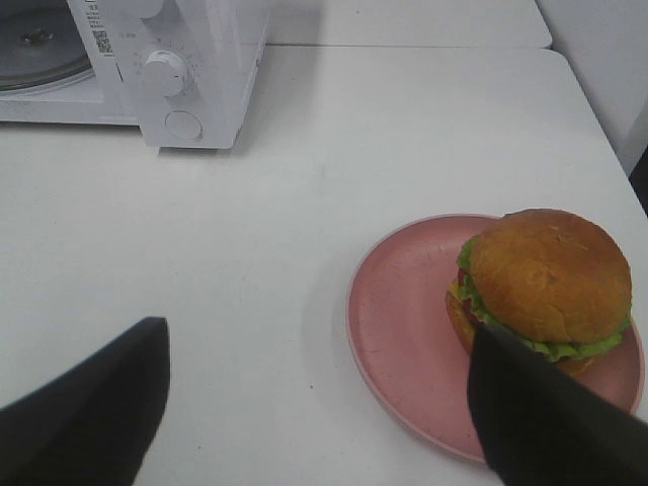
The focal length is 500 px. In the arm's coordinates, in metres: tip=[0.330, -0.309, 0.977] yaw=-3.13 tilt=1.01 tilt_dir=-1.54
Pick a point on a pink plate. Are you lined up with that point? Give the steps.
Pink plate: at (405, 335)
Spot straight below the gripper: below the image
Error right in the image ~ 0.062 m
Error up in the image ~ 0.117 m
Image right, in the arm's axes = (cos(yaw), sin(yaw)) = (cos(-3.13), sin(-3.13)) = (-1.000, -0.012)
Image up, in the arm's axes = (-sin(yaw), cos(yaw)) = (0.012, -1.000)
Move = error right * image right + error up * image up = 0.062 * (-1.000, -0.012) + 0.117 * (0.012, -1.000) = (-0.061, -0.118) m
Goal = tip + move = (0.330, -0.309) + (-0.061, -0.118) = (0.269, -0.427) m
Length of the move = sqrt((-0.061)**2 + (-0.118)**2) = 0.133 m
Lined up (within 0.02 m)? 0.133 >= 0.02, so no
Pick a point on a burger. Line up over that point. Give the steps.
Burger: at (545, 279)
Spot straight below the gripper: below the image
Error right in the image ~ 0.131 m
Error up in the image ~ 0.107 m
Image right, in the arm's axes = (cos(yaw), sin(yaw)) = (cos(-3.13), sin(-3.13)) = (-1.000, -0.012)
Image up, in the arm's axes = (-sin(yaw), cos(yaw)) = (0.012, -1.000)
Move = error right * image right + error up * image up = 0.131 * (-1.000, -0.012) + 0.107 * (0.012, -1.000) = (-0.130, -0.109) m
Goal = tip + move = (0.330, -0.309) + (-0.130, -0.109) = (0.200, -0.418) m
Length of the move = sqrt((-0.130)**2 + (-0.109)**2) = 0.170 m
Lined up before the move (within 0.02 m)? 0.170 >= 0.02, so no
